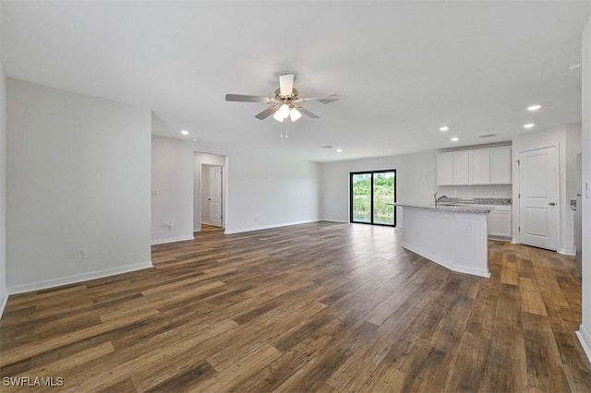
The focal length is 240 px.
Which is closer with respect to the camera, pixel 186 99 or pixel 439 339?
pixel 439 339

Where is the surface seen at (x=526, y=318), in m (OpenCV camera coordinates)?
(2.20, 1.16, 2.24)

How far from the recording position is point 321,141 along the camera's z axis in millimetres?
5887

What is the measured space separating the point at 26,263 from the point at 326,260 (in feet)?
13.1

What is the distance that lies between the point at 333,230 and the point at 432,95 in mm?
5133

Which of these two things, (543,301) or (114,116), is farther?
(114,116)

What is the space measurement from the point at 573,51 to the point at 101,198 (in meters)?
5.55

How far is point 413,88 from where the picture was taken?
289 cm

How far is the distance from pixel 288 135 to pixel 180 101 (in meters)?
2.44

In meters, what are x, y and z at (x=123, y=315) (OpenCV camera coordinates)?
(-1.67, 1.16, 2.29)

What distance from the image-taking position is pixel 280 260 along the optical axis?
13.7 feet

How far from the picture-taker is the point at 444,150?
22.8 ft

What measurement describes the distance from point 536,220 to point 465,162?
2073mm

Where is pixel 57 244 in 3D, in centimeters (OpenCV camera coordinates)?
(-302, 61, 299)

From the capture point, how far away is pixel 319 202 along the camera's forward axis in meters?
10.1

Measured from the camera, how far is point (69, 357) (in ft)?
5.60

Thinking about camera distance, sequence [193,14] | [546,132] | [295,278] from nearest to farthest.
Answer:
[193,14]
[295,278]
[546,132]

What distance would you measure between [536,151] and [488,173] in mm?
1092

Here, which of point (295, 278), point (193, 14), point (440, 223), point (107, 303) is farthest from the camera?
point (440, 223)

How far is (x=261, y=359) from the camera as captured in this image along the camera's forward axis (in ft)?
5.54

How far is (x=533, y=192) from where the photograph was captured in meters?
5.09

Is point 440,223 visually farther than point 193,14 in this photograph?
Yes

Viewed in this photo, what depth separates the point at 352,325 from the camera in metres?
2.13
